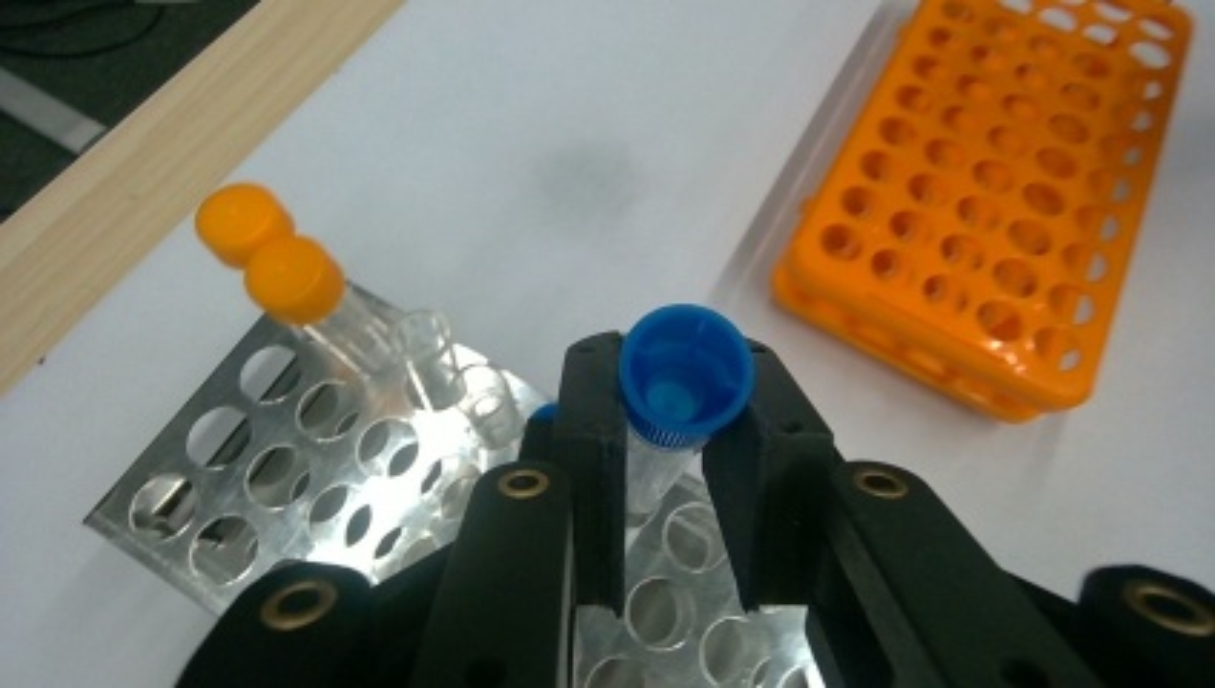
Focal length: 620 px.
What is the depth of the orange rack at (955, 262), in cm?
25.5
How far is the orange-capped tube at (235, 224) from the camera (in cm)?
15.1
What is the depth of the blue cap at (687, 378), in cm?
9.3
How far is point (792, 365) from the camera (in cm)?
28.2
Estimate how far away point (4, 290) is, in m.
0.31
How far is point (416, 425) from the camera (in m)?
0.19
